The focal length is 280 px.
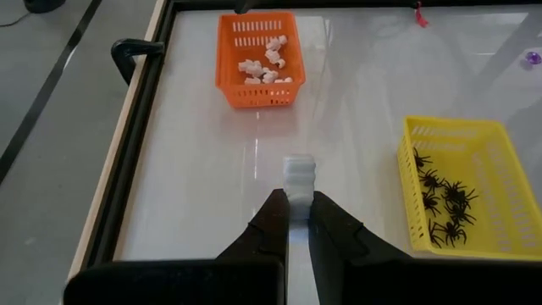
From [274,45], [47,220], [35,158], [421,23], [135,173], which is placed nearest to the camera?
[135,173]

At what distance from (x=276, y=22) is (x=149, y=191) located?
0.307 metres

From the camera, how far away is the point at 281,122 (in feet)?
1.247

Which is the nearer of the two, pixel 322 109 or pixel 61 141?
pixel 322 109

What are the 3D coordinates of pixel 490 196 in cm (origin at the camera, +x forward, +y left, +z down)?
(30.5, -24.4, 4.7)

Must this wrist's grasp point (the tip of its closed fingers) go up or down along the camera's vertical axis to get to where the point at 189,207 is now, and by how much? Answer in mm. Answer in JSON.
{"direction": "down", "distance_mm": 41}

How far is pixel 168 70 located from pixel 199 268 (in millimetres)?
456

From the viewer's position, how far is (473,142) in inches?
12.94

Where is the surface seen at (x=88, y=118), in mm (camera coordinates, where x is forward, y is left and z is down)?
(1485, 1010, -204)

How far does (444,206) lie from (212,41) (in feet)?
1.390

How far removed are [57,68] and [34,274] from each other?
1.264 metres

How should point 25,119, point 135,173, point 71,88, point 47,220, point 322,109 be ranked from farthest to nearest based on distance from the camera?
point 71,88
point 25,119
point 47,220
point 322,109
point 135,173

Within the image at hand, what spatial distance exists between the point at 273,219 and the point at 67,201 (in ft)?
4.916

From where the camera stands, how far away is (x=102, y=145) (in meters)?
1.384

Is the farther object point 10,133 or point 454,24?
point 10,133

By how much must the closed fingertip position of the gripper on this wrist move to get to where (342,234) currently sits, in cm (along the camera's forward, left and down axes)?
(-4.0, -0.8, 0.1)

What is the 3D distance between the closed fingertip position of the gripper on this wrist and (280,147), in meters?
0.252

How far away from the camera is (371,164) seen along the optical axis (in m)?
0.345

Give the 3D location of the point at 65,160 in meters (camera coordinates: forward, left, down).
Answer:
(1.346, 1.030, 0.025)

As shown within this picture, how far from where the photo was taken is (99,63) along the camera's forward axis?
1.717m

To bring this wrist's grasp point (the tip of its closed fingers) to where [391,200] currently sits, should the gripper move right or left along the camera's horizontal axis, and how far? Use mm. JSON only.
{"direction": "right", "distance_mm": 129}

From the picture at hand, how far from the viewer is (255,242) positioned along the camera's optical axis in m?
0.065

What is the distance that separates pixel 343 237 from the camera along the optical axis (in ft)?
0.224

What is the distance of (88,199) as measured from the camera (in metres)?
1.227

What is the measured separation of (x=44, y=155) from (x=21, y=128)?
0.861ft

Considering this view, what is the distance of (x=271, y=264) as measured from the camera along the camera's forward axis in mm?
36

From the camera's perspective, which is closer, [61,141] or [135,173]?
[135,173]
